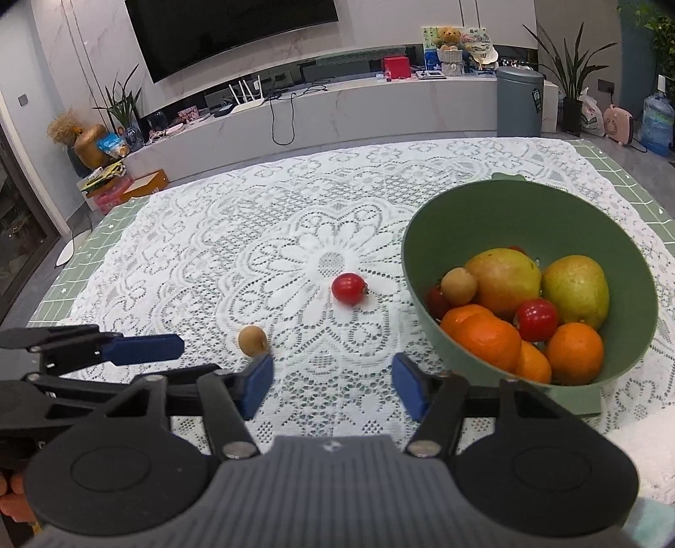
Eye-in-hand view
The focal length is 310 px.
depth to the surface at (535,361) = 16.8 cm
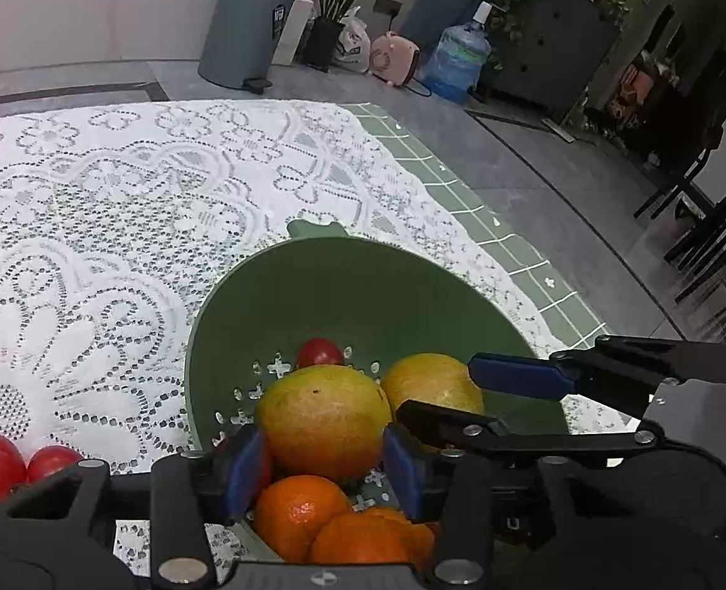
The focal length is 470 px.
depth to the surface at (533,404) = 25.3 cm
